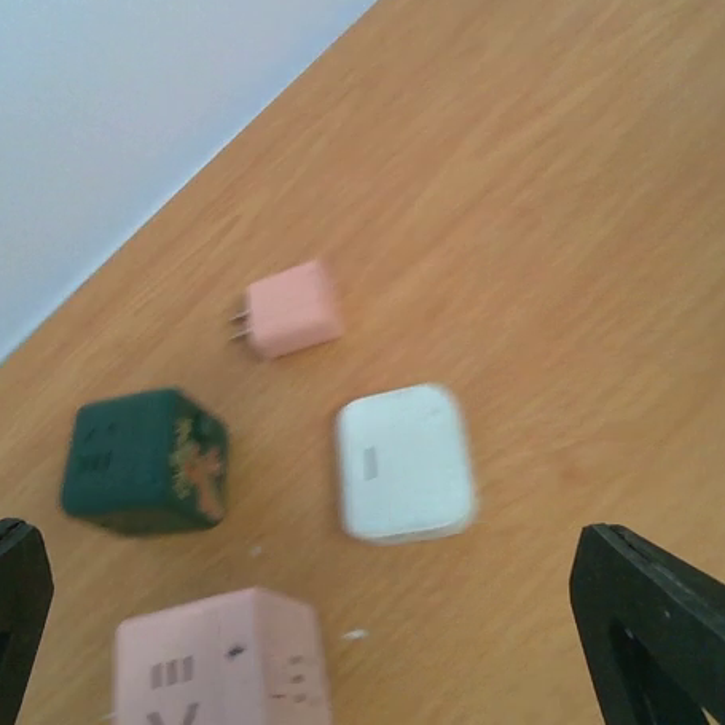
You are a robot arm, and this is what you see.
If this photo were printed mirror-reversed across a two-page spread, which page would the dark green socket cube at pixel (x=147, y=458) be on, left or right? Right
Measuring horizontal pixel position from the image's left edge, is the pink adapter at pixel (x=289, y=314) farther from that edge than the dark green socket cube at pixel (x=147, y=458)? Yes
If a depth image from this camera shows near things brighter, would the pink adapter appear brighter than the pale pink socket cube at pixel (x=236, y=657)? No
If the photo were flipped upside down, which of the pink adapter or the dark green socket cube at pixel (x=147, y=458) would end up nearer the bottom edge? The pink adapter
If y coordinates were measured upward from the bottom edge of the photo, which of the pale pink socket cube at pixel (x=236, y=657) or the dark green socket cube at pixel (x=147, y=458) would have the larger y? The dark green socket cube
Suppose scene points in front of the lens get negative z values. Which object's z is the minimum of the two, the pink adapter or the pale pink socket cube at pixel (x=236, y=657)? The pink adapter
